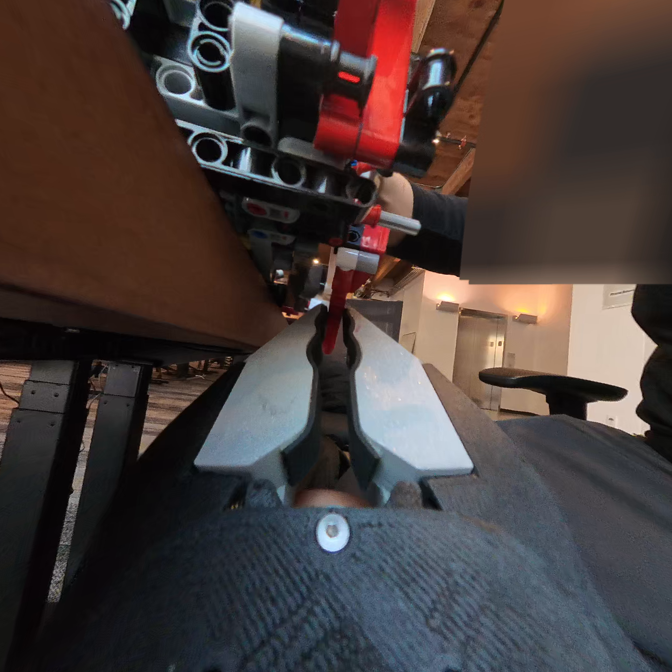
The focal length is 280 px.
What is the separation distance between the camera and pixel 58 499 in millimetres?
456

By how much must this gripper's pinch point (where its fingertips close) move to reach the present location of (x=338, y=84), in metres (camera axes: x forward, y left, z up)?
(-0.101, -0.001, 0.031)

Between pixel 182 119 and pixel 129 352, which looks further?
pixel 129 352

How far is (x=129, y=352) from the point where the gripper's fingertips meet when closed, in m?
0.557

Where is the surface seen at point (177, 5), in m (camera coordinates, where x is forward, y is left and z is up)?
(0.064, 0.036, 0.075)

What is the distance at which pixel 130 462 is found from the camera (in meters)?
0.629

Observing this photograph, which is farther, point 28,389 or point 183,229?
point 28,389

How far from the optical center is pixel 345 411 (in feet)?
3.477

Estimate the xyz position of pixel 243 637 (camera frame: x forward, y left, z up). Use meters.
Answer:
(0.039, 0.013, -0.042)

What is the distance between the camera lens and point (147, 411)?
2511mm

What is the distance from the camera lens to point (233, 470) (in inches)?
2.50

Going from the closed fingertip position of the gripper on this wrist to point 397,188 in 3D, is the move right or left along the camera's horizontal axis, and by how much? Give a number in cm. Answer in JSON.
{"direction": "right", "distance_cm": 5.9}

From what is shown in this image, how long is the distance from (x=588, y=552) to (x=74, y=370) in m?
0.685

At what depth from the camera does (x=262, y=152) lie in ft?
0.203

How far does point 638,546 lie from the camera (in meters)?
0.204

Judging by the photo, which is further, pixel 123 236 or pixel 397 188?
pixel 397 188

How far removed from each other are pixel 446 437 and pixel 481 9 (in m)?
3.456

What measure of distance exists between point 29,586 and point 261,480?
0.657m

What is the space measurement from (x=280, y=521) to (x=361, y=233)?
0.096 metres

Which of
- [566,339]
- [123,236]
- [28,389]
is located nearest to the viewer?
[123,236]

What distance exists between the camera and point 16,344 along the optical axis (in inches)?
13.88

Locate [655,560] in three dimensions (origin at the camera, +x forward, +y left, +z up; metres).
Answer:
(0.196, -0.222, -0.156)

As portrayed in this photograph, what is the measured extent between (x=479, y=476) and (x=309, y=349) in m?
0.063

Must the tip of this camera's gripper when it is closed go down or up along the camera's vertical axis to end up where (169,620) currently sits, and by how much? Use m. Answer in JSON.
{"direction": "down", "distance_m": 0.056}

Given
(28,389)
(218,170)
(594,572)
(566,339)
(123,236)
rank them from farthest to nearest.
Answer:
1. (566,339)
2. (28,389)
3. (594,572)
4. (218,170)
5. (123,236)

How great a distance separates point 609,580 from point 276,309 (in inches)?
11.62

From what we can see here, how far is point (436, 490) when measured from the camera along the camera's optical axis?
6.0cm
